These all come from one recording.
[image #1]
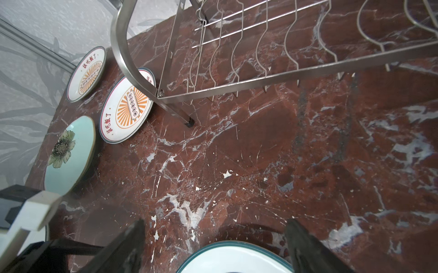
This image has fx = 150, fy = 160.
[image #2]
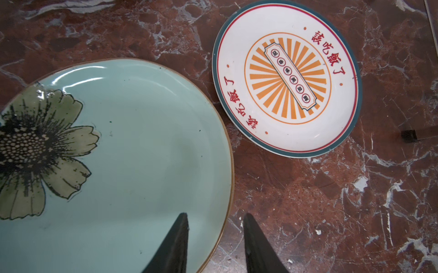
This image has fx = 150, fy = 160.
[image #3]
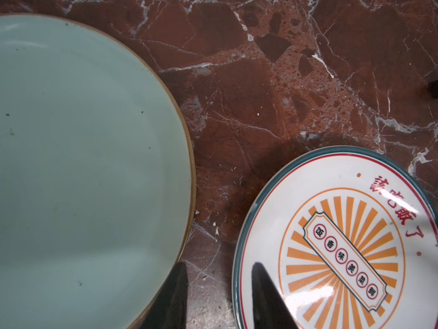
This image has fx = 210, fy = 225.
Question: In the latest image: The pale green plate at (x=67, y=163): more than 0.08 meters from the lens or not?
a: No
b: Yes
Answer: b

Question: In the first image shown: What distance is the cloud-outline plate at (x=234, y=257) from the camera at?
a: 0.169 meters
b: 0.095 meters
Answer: a

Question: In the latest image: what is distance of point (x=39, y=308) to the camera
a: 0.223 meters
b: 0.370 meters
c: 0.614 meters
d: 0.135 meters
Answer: d

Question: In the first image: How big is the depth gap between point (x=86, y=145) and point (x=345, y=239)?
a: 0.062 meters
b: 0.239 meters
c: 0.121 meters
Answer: b

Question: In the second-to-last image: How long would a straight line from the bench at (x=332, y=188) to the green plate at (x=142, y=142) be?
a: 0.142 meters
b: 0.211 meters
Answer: b

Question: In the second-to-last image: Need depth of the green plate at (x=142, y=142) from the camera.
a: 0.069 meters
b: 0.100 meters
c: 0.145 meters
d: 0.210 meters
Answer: c

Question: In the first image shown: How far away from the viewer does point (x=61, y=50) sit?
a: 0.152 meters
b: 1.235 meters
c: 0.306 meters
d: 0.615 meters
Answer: d

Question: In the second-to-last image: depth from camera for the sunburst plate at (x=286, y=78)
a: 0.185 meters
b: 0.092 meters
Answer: a

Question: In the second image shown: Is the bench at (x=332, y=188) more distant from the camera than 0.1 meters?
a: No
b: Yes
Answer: b

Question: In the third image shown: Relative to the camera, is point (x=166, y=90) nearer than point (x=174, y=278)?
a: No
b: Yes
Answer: a

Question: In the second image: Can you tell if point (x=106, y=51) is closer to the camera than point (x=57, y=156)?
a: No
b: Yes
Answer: a

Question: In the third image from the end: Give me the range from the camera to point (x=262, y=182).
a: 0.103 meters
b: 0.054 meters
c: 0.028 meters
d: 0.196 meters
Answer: d

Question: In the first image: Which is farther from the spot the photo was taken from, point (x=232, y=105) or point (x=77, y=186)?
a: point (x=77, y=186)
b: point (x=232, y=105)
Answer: a

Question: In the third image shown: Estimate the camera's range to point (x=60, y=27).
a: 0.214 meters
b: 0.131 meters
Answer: b

